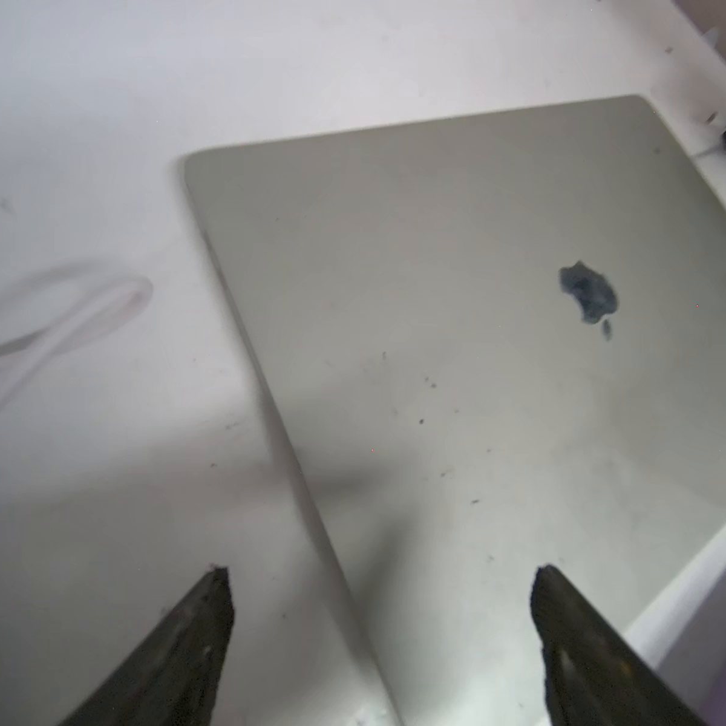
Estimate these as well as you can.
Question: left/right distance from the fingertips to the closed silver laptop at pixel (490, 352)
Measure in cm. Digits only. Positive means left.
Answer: -4.5

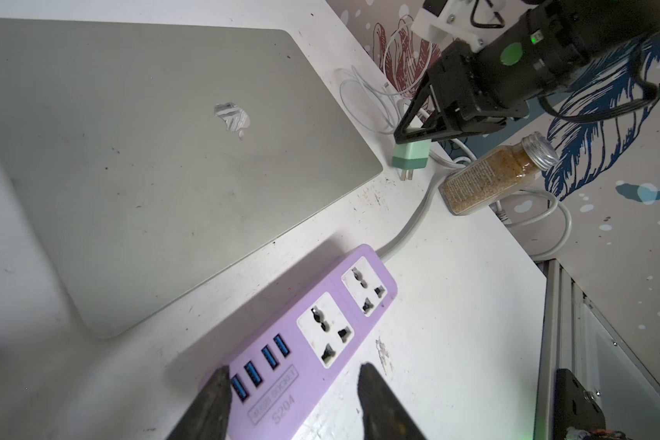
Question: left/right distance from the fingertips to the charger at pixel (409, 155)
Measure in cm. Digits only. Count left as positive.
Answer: -13.2

